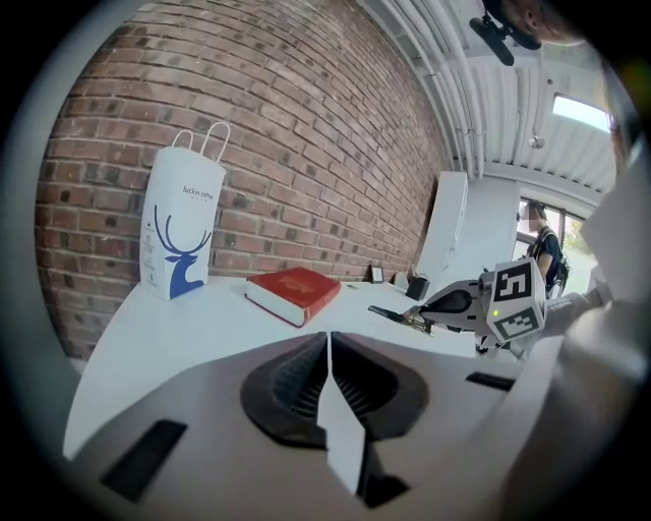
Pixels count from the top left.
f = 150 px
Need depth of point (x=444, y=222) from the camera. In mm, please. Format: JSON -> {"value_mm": 1194}
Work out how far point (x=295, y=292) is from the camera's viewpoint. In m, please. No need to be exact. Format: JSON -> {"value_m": 0.35}
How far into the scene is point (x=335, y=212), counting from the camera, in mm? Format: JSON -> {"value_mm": 619}
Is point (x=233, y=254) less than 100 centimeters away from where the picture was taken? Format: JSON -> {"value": true}
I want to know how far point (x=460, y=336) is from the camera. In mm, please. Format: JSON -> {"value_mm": 437}
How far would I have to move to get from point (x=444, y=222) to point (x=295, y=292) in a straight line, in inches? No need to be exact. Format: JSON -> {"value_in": 59}
